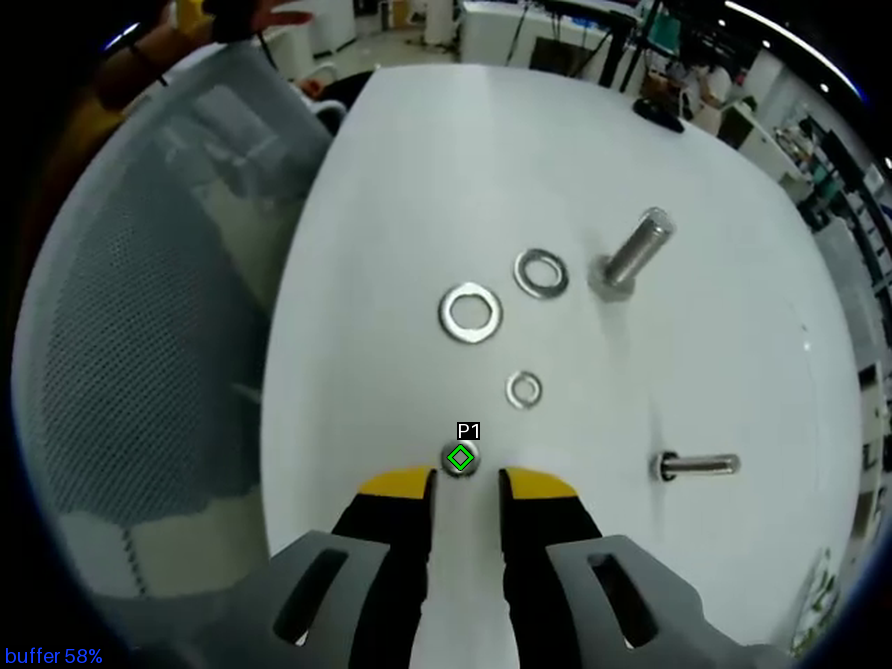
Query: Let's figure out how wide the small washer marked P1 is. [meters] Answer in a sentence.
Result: The small washer marked P1 has a width of 0.019 meters.
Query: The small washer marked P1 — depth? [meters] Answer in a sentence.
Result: The camera is separated from the small washer marked P1 by 0.134 meters.
